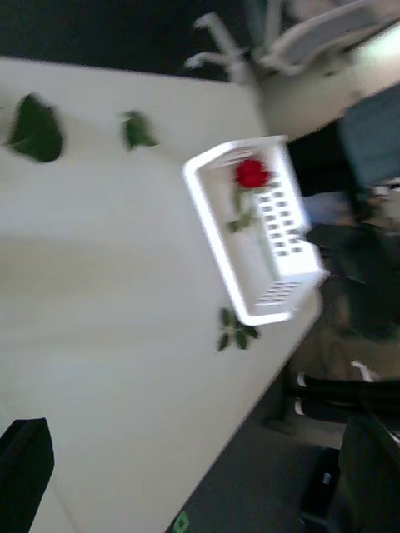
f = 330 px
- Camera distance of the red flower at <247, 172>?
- 76.5 cm.
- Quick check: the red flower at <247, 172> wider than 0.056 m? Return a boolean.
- true
